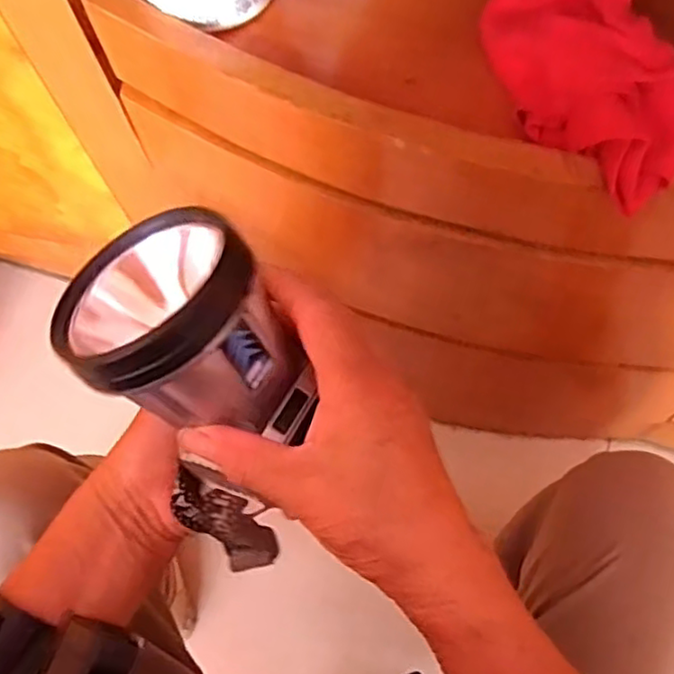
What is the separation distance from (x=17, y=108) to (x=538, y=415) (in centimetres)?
63.5

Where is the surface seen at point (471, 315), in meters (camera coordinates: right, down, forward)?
(0.117, -0.016, 0.577)

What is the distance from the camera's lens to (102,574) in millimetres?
317

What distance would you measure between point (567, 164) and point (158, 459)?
289 mm

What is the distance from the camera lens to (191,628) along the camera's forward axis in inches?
29.66

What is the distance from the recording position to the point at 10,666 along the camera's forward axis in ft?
0.94

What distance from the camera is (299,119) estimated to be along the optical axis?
0.44m

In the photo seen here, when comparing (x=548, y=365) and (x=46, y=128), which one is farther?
(x=548, y=365)

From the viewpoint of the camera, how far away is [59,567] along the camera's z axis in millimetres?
312

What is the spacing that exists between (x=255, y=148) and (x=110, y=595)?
0.31m

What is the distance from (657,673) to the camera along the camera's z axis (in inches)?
14.21

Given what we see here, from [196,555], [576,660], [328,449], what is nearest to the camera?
[328,449]

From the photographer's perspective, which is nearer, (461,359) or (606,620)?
(606,620)

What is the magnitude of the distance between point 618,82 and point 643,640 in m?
0.32

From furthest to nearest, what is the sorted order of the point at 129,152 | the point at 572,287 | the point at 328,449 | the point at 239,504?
1. the point at 129,152
2. the point at 572,287
3. the point at 239,504
4. the point at 328,449

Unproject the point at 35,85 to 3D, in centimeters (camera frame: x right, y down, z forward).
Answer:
(-23.6, -19.4, 56.9)

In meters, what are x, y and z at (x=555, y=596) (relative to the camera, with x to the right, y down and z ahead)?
(0.136, 0.161, 0.394)

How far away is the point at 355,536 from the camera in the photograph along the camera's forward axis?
242 mm

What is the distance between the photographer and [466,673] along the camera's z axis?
0.25 metres

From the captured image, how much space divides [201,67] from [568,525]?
15.03 inches

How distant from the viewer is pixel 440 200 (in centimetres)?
47.1

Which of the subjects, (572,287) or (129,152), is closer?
(572,287)

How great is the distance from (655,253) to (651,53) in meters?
0.13
